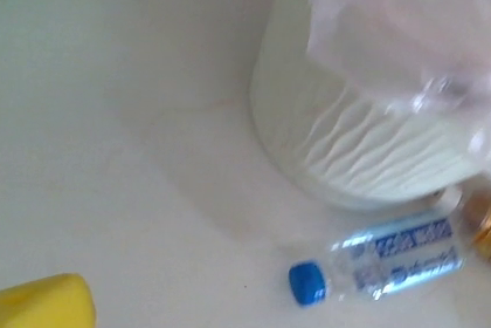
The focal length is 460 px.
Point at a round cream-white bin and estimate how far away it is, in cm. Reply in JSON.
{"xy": [355, 155], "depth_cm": 31.6}
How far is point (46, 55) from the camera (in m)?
0.39
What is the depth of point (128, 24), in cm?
43.0
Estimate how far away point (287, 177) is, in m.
0.42
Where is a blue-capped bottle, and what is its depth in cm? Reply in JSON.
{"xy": [384, 260], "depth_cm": 35.9}
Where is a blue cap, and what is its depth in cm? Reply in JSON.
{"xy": [305, 278], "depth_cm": 34.5}
